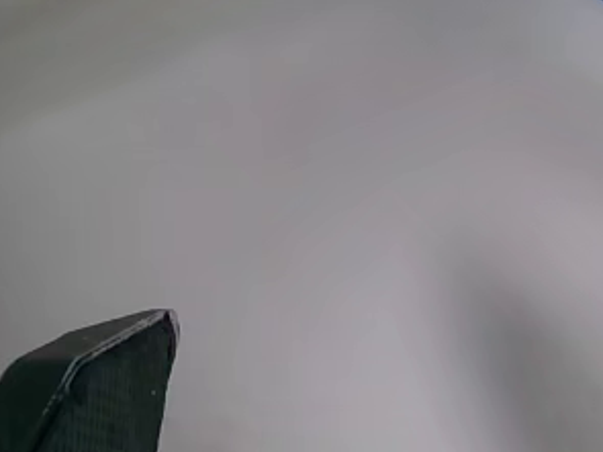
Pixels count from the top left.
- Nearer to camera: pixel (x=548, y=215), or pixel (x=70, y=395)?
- Pixel (x=70, y=395)
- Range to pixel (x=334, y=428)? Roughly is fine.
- About 180 mm
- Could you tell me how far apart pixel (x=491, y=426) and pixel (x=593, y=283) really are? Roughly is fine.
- About 42 mm
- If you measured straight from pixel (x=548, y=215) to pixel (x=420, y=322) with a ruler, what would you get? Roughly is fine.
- About 42 mm
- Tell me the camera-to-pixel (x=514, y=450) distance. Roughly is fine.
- About 166 mm
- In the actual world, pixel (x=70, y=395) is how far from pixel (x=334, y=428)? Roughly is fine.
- About 116 mm
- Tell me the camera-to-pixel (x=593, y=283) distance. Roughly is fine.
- About 182 mm
